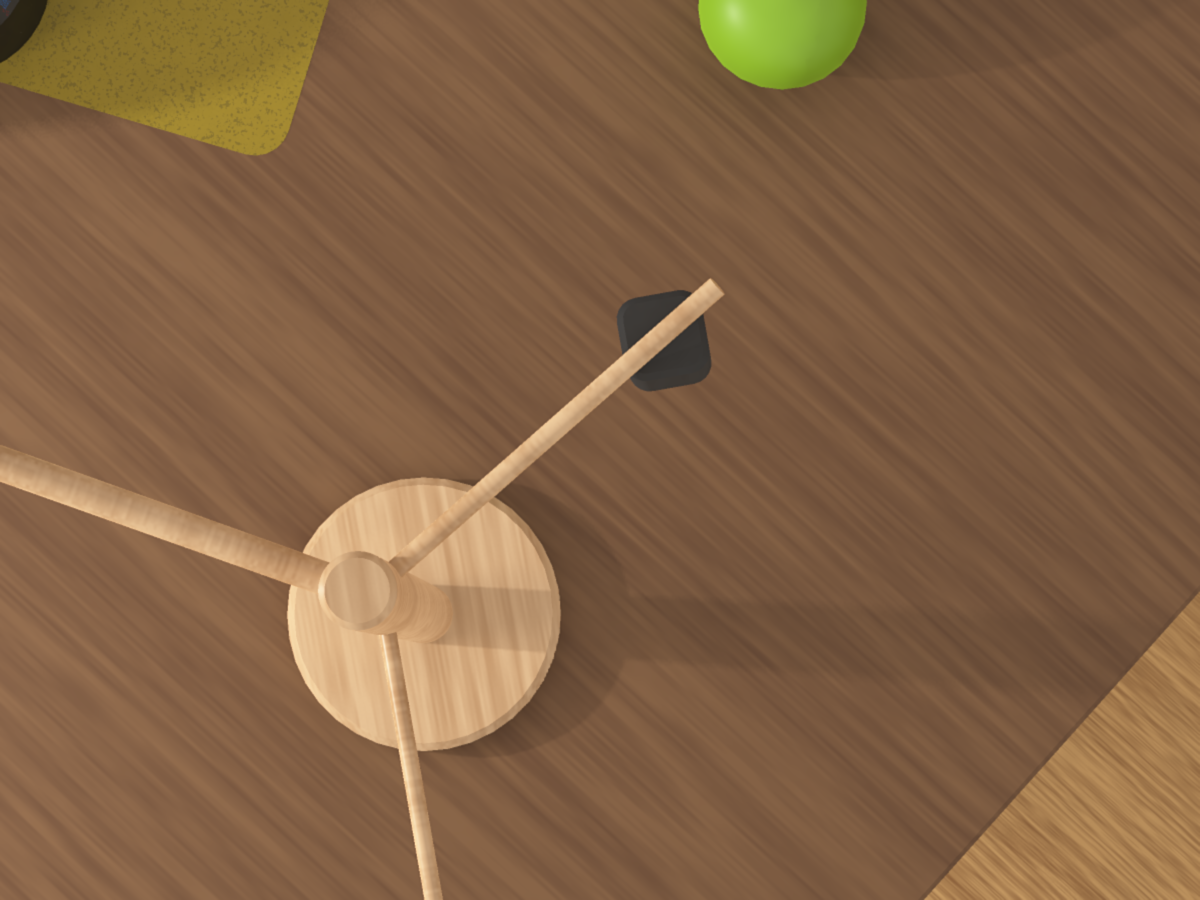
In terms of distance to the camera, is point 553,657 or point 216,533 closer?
point 216,533

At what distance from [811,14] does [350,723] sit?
12.75 inches

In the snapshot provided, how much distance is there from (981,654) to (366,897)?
25.8 cm

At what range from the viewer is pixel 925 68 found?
3.778 feet

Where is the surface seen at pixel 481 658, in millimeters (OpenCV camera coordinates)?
(-46, 81, 1120)

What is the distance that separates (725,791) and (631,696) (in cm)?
5.2

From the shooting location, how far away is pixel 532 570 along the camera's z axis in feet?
3.682

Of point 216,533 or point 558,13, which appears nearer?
point 216,533

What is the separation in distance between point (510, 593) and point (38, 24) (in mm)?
296

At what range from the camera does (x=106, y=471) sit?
114.0 centimetres

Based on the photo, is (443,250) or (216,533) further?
(443,250)

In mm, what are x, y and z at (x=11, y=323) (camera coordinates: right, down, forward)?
(-233, -50, 1145)

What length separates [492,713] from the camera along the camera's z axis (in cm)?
111.8

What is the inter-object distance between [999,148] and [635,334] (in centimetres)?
34.3

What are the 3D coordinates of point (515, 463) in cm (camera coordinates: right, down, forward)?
(-2.5, 0.4, 85.2)

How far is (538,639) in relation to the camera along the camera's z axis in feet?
3.675

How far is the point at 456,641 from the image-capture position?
1120 millimetres

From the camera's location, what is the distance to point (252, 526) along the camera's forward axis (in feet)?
3.734

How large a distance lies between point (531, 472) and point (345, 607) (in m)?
0.315

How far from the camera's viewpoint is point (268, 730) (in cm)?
113.2

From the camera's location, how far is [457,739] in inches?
44.01
